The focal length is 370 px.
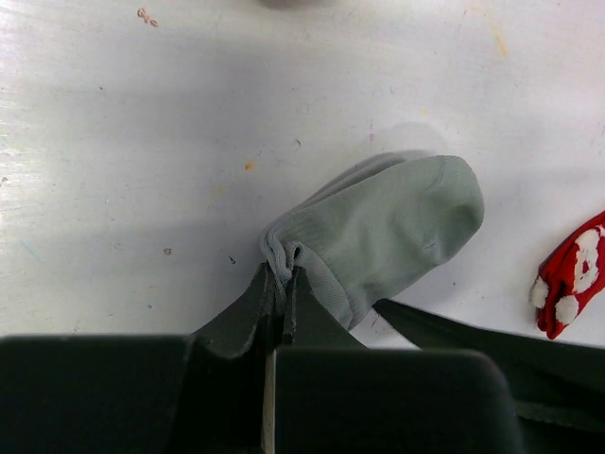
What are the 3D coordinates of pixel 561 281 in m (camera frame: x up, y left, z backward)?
(-0.039, -0.195, -0.273)

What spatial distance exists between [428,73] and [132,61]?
12.4 centimetres

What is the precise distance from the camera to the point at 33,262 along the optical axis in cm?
11.6

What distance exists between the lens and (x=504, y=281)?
0.26 meters

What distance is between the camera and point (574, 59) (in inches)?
8.43

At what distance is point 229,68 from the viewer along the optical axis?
125 millimetres

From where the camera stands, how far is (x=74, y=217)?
11.8cm

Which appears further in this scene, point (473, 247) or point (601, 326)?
point (601, 326)

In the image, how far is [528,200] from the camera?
242 mm

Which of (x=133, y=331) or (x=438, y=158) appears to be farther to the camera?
(x=438, y=158)

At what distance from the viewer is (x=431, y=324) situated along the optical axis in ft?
0.48

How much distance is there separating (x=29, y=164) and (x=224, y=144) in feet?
0.19

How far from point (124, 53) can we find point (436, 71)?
5.14 inches

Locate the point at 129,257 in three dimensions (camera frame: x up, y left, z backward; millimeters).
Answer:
(-10, 61, -130)

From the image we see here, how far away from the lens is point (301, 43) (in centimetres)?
13.4

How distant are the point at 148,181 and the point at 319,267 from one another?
0.08m

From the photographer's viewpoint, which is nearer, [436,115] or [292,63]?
[292,63]

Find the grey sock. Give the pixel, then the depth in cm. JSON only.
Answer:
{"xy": [397, 228], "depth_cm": 17.1}
